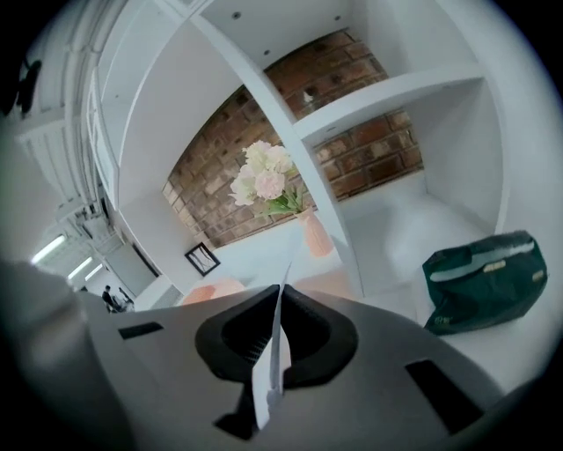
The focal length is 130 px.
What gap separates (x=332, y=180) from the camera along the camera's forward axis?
399 millimetres

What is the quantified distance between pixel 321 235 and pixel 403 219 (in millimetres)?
205

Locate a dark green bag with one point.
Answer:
[484, 277]

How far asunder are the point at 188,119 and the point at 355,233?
22.05 inches

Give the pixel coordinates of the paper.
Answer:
(266, 367)

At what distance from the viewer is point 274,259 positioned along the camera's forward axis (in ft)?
1.437

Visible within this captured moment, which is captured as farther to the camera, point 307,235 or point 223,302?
point 307,235

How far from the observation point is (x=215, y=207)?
591 millimetres

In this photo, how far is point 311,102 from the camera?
30.4 cm

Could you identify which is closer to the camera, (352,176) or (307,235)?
(307,235)

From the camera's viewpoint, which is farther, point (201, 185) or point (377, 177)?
point (201, 185)

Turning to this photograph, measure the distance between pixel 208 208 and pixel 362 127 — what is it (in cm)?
70.4

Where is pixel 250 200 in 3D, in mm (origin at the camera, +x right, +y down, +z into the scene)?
(-56, -38, 229)

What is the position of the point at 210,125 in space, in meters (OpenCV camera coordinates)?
(-0.271, -0.367, 0.402)

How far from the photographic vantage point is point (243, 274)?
0.455 metres

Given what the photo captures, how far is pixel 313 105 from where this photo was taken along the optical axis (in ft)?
1.008

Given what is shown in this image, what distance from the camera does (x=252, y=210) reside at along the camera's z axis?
1.776 feet

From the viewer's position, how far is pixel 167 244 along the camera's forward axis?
51.6cm

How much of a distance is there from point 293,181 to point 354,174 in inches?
7.96
